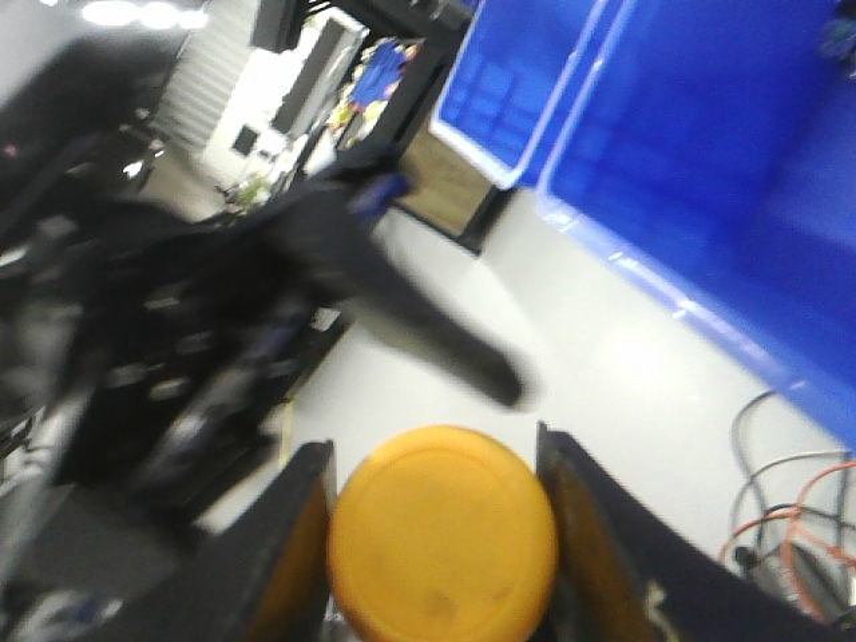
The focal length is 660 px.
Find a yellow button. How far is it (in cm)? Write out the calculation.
Position in the image: (442, 554)
Edges: (331, 534), (554, 534)
Size in pixels = 554 - 331 = 223 px
Physical size ≈ 3.5 cm
Depth = focal length * physical size / size in pixels = 660 * 3.5 / 223 = 10.4 cm
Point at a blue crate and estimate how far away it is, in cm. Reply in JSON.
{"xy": [700, 167], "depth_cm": 47.5}
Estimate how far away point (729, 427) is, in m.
1.436
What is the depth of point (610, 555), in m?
0.078
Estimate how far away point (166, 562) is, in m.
0.144
